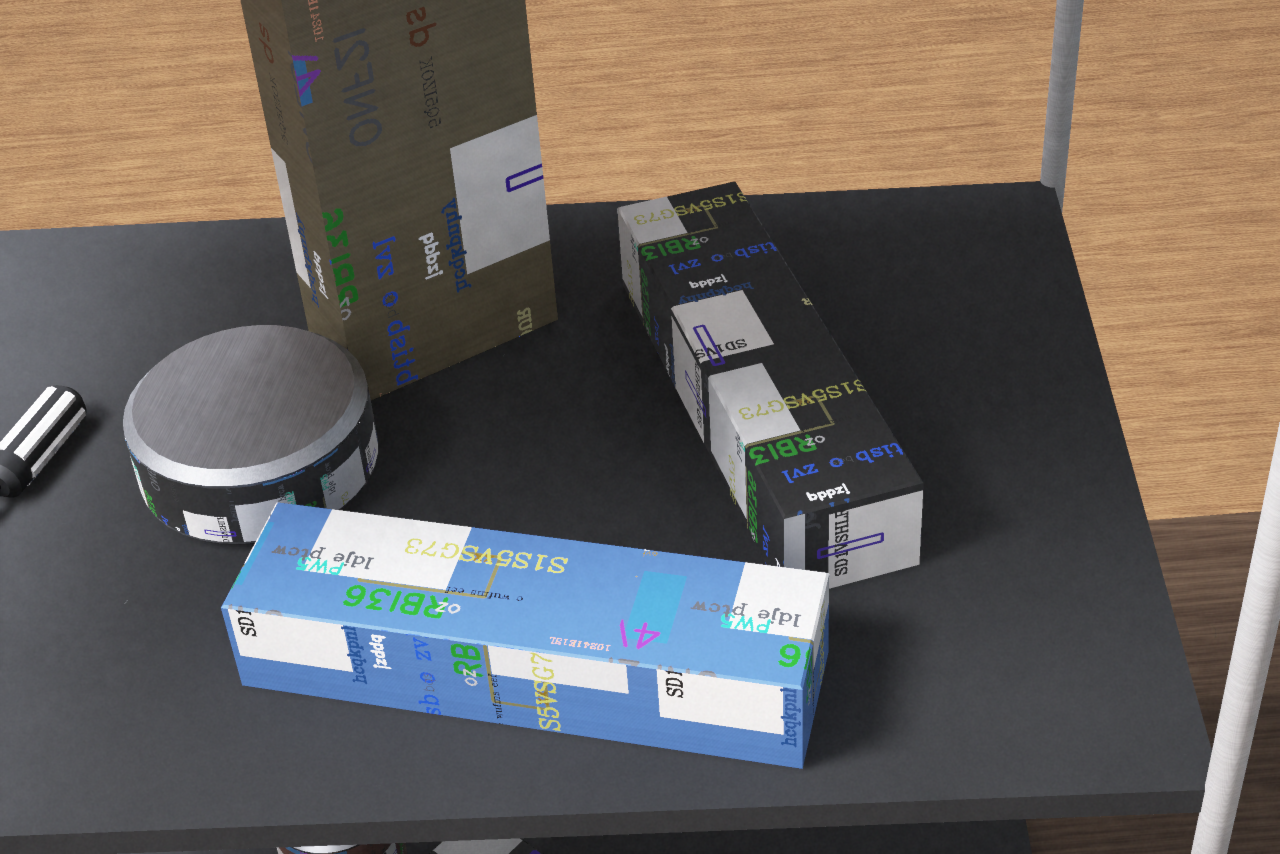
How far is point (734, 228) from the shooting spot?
75.5 cm

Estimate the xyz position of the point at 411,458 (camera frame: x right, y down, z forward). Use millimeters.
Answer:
(-82, 11, 726)

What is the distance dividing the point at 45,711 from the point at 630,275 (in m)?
0.271

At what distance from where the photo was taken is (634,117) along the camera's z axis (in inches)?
124.18

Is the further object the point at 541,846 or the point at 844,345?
the point at 541,846

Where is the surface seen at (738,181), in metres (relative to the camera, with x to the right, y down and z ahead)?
(0.146, -0.364, 3.009)

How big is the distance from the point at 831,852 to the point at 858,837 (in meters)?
0.016

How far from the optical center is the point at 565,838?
992 millimetres

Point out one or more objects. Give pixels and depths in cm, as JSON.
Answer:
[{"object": "can", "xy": [250, 430], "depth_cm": 68.9}]

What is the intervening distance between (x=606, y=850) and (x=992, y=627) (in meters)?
0.385

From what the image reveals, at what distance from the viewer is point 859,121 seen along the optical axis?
3112 millimetres

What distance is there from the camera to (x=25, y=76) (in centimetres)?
334.6

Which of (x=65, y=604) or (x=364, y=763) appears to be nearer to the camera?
(x=364, y=763)

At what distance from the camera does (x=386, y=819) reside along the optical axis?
1.987ft

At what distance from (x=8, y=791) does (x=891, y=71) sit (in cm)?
274.4

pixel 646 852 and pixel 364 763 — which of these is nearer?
pixel 364 763

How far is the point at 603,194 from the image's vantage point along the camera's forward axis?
3.002 m

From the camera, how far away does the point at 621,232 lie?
0.774 meters
